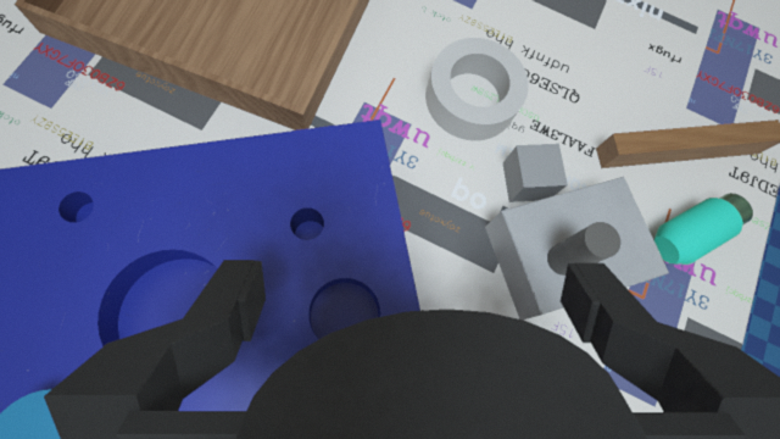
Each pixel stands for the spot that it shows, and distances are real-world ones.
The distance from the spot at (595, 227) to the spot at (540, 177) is 5.6 centimeters.
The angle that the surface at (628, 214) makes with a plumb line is 90°.
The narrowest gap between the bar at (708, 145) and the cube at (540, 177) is 3.3 centimeters.
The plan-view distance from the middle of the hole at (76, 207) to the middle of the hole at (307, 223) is 9.0 centimeters.
